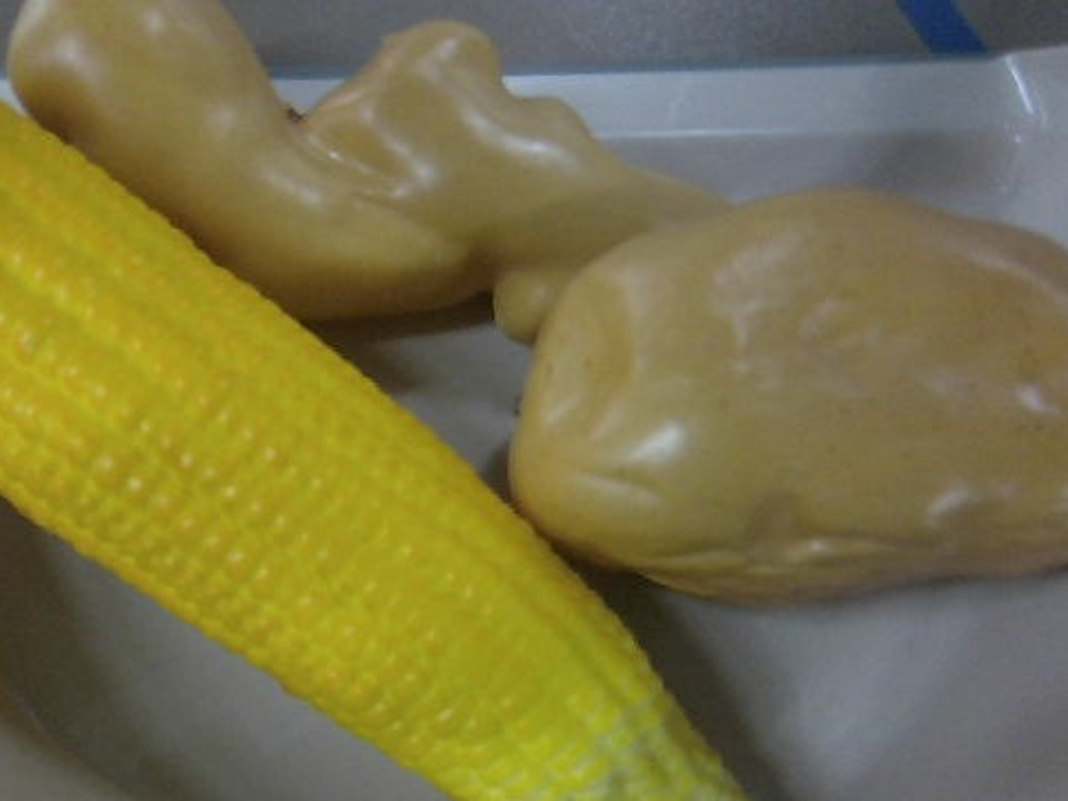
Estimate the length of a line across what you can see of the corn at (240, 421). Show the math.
Actual span ≈ 4.0 cm
Endpoints: (127, 579), (305, 331)
Span in pixels = √((305 - 127)² + (579 - 331)²) = 305 px
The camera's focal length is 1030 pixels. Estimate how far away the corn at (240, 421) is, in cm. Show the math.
Depth = focal length × actual span / span in pixels = 1030 × 4.0 / 305 = 13.5 cm
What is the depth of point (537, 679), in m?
0.131
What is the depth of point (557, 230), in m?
0.161
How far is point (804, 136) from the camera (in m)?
0.197
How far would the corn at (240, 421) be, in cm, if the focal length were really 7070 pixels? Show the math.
Depth = focal length × actual span / span in pixels = 7070 × 4.0 / 305 = 92.7 cm
